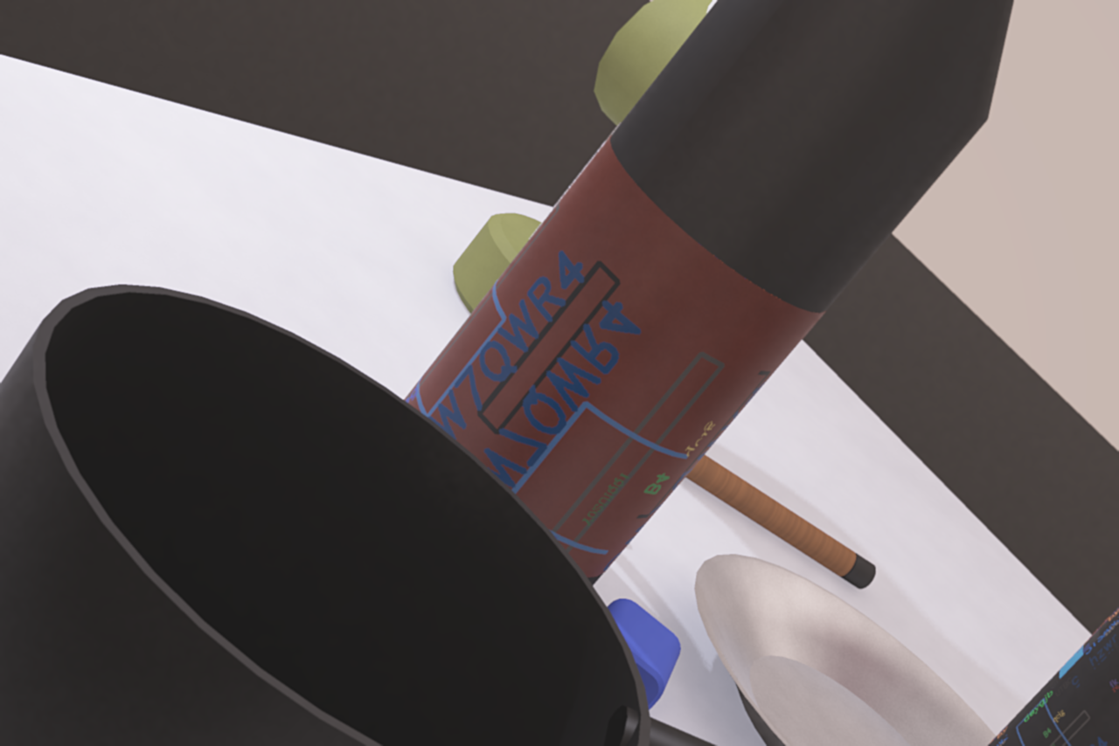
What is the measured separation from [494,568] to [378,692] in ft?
0.161

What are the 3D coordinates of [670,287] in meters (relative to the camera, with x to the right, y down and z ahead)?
(0.034, -0.026, 0.683)

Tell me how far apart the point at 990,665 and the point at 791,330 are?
1.400 feet

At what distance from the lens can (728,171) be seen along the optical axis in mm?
672

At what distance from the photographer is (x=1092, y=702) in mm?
681

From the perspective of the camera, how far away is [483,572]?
1.963 feet

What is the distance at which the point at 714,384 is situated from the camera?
2.296 ft

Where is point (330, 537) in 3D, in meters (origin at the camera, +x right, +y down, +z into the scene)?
(-0.061, 0.044, 0.610)

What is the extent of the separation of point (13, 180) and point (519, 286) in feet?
0.669

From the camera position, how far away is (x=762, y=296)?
2.248ft

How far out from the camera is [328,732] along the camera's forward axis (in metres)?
0.443

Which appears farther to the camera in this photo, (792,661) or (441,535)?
(792,661)

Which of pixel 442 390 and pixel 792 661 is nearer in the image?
pixel 442 390

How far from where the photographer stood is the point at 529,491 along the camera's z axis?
70.7cm

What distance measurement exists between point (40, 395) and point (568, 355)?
0.248m

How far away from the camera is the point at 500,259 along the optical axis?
989 millimetres

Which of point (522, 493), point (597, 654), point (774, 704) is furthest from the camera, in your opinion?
point (774, 704)

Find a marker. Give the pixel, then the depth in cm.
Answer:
(782, 522), 101.8 cm
